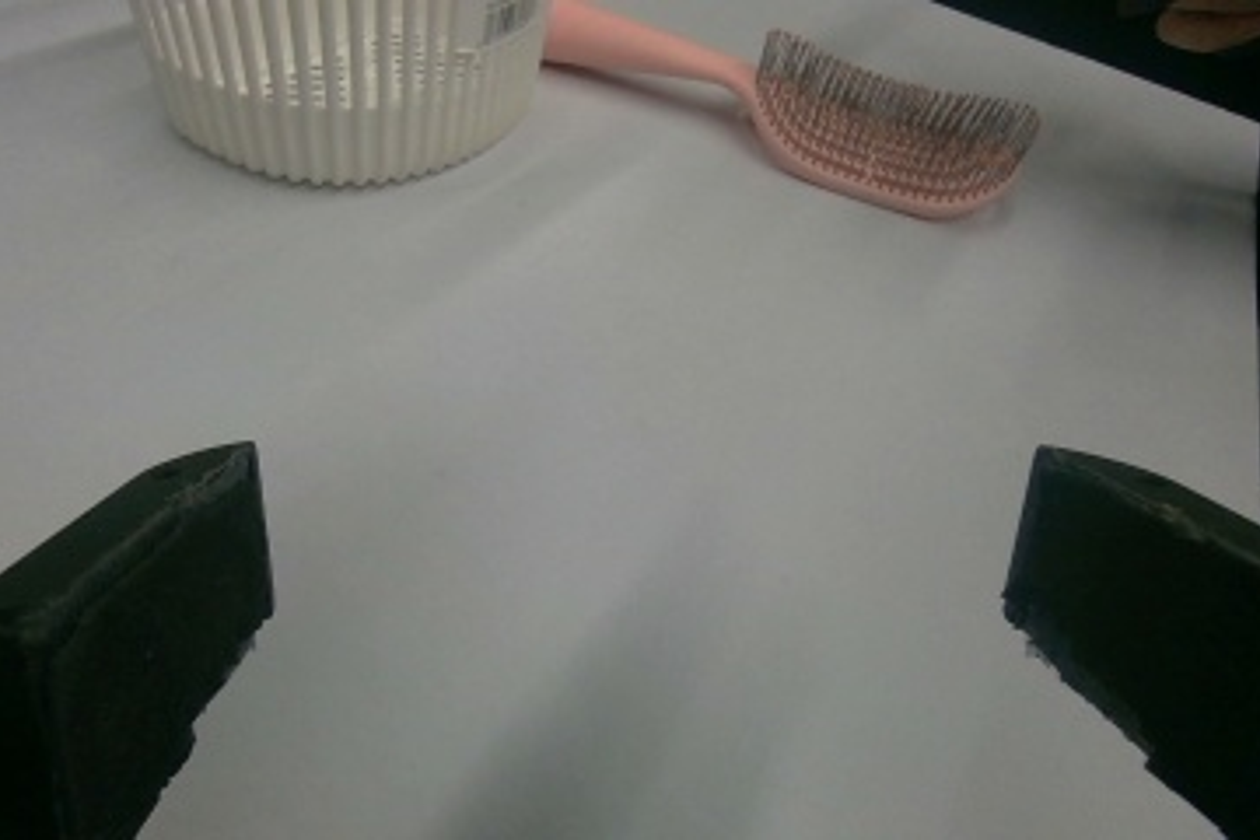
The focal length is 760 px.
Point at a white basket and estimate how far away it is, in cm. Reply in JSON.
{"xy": [337, 92], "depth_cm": 23.1}
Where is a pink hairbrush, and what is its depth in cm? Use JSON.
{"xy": [911, 148], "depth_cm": 33.0}
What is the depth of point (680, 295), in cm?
25.7
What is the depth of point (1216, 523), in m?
0.07
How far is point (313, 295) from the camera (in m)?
0.23
